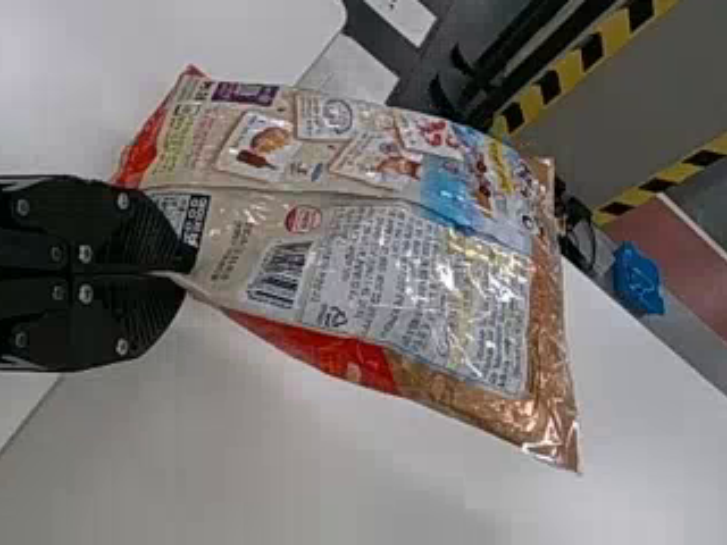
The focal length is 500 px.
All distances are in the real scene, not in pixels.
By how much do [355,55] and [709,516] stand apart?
1.80 meters

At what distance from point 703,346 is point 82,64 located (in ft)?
9.37

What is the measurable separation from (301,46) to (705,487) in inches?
23.22

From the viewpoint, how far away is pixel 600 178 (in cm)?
220.2

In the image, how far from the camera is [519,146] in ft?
7.37

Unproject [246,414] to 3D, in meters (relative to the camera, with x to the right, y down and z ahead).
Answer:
(-0.079, 0.095, 0.327)

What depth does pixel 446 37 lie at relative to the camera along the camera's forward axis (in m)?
2.44

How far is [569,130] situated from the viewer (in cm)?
212.2

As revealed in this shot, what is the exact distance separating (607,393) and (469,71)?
2192 mm

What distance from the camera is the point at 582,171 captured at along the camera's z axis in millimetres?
2213

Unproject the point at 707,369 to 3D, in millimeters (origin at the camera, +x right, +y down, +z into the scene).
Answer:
(1598, 450, 2370)

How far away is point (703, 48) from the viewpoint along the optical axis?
70.04 inches

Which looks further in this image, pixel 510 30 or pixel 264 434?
pixel 510 30

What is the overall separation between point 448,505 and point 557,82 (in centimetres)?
199.3

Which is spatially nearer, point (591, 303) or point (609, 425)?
point (609, 425)

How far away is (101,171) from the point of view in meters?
0.26

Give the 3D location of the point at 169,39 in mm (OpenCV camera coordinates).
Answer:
(-133, -160, 329)

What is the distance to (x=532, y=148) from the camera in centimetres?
223.0

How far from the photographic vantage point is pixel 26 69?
0.26 meters

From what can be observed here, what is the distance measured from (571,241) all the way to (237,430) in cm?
198.5

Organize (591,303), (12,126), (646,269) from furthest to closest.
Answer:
(646,269) > (591,303) > (12,126)

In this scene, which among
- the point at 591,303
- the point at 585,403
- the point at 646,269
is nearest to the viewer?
the point at 585,403

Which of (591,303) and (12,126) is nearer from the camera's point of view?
(12,126)
